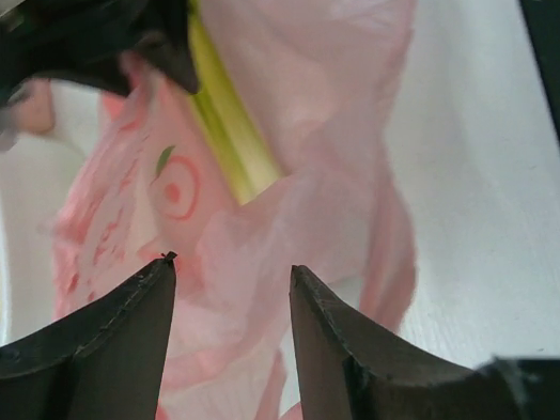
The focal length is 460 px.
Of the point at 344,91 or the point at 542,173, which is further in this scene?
the point at 344,91

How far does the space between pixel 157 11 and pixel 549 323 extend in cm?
31.8

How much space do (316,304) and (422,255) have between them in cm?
27.5

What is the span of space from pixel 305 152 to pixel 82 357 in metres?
0.33

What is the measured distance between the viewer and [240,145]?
0.39 metres

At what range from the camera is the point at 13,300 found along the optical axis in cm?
35.0

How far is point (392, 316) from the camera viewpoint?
14.33 inches

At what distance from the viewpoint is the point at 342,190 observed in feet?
1.22

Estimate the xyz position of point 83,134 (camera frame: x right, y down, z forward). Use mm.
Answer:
(-220, -85, 504)

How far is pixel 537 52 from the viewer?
333mm

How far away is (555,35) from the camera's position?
0.33 m

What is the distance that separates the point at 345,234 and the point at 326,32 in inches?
6.65

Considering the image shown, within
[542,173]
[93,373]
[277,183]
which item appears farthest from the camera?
[277,183]

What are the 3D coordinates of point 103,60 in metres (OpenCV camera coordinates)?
(-0.091, -0.077, 0.231)

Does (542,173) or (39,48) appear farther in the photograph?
(542,173)

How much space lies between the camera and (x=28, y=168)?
403 mm

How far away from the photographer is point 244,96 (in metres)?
0.42

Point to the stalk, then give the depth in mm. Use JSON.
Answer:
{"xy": [233, 130], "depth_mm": 395}
